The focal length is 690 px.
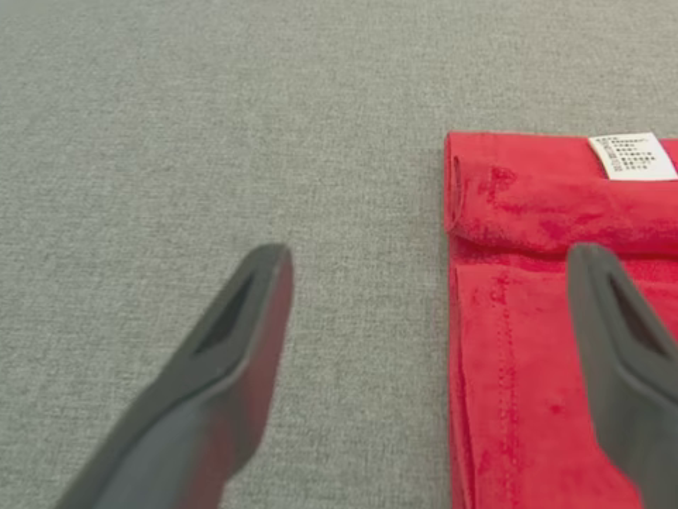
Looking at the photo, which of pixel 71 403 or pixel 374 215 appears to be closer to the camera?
pixel 71 403

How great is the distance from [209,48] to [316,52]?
5.4 cm

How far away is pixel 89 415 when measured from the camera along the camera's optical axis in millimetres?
205

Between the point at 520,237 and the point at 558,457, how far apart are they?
0.071 metres

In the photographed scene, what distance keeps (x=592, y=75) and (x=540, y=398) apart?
181 mm

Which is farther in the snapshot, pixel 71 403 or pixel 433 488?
pixel 71 403

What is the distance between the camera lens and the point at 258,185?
26.4 cm

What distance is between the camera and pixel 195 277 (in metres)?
0.235

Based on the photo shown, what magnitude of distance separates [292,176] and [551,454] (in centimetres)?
14.1

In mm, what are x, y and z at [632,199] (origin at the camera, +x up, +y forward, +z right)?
(18, 222, 98)

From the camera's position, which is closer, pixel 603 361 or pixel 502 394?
pixel 603 361

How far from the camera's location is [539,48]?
0.326 metres

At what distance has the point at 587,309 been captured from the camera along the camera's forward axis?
0.090 m

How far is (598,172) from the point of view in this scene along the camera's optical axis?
23.9 cm

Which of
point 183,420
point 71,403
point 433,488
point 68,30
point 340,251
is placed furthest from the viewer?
point 68,30

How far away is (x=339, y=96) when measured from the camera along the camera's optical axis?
302 mm

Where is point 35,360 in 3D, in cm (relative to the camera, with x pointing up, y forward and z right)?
(-3.2, 21.8, -9.1)

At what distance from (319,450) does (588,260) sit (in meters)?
0.120

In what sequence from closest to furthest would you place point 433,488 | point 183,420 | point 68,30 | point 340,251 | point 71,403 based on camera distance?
point 183,420
point 433,488
point 71,403
point 340,251
point 68,30

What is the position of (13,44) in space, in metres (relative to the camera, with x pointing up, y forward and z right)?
(0.111, 0.372, -0.171)

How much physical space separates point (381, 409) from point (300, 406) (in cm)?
2.3

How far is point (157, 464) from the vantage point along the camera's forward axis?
0.238 feet

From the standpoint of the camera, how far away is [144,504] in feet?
0.228
